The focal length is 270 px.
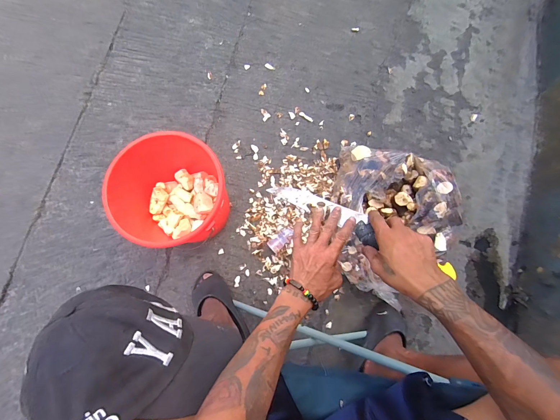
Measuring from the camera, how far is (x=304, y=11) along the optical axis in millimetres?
963

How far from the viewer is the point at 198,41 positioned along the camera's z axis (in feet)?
3.116

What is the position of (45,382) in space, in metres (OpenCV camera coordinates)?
(-0.238, 0.175, 0.277)

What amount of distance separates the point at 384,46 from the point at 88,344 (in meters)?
1.101

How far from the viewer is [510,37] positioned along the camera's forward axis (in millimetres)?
969

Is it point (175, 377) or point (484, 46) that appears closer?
point (175, 377)

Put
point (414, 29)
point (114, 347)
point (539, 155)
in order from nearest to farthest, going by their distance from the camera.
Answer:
point (114, 347), point (539, 155), point (414, 29)

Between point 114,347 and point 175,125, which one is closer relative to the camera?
point 114,347

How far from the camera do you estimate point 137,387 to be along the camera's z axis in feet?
0.977

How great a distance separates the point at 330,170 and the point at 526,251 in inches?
24.47

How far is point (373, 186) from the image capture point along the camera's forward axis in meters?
0.744

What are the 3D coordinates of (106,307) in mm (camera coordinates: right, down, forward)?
(-205, 115, 322)

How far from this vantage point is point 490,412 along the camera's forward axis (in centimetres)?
34.7

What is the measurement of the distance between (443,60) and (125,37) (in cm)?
109.5

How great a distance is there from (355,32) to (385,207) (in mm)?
632

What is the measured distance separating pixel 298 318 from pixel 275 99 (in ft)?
2.456

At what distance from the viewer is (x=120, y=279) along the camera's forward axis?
0.816 meters

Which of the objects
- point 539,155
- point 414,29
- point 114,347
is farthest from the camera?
point 414,29

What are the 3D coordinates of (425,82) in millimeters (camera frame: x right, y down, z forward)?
(487, -427, 919)

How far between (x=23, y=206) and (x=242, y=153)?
70.3 cm

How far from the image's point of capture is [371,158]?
29.50 inches

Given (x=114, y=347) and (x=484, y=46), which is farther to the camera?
(x=484, y=46)

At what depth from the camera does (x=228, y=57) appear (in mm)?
938
